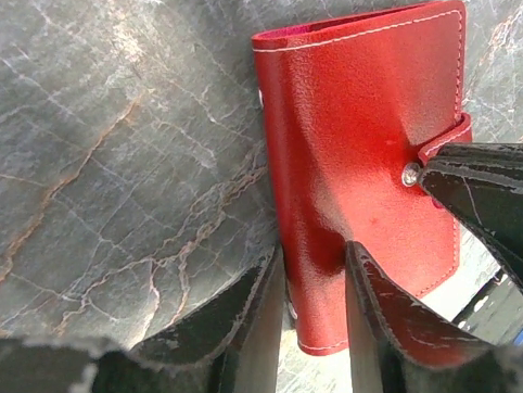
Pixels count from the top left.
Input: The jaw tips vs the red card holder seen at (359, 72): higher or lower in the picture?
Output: In the picture, the jaw tips appear lower than the red card holder seen at (359, 72).
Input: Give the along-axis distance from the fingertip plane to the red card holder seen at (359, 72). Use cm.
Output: Around 2.8 centimetres to go.
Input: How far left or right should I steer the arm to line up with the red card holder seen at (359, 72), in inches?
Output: Approximately 0.5 inches to the right.
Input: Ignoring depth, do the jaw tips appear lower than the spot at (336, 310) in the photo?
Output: No.
